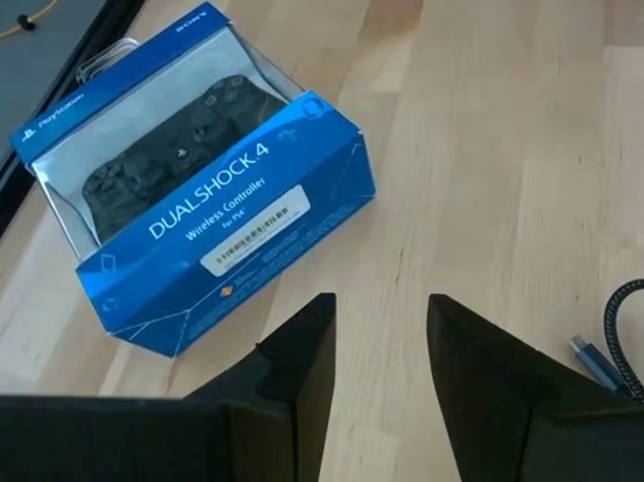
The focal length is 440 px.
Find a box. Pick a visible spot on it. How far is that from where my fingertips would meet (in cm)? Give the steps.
Where the fingertips would meet: at (381, 318), depth ≈ 11.0 cm
Box: at (186, 238), depth ≈ 23.5 cm
Forward = object depth - fingertip depth = 23.5 - 11.0 = 12.5 cm
Right of the fingertips ≈ -9.2 cm
Down from the fingertips ≈ -2.0 cm
Total distance = √(forward² + right² + down²) = √(12.5² + (-9.2)² + (-2.0)²) = 15.6 cm
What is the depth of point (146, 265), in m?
0.232
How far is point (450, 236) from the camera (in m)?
0.282
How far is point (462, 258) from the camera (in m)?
0.274
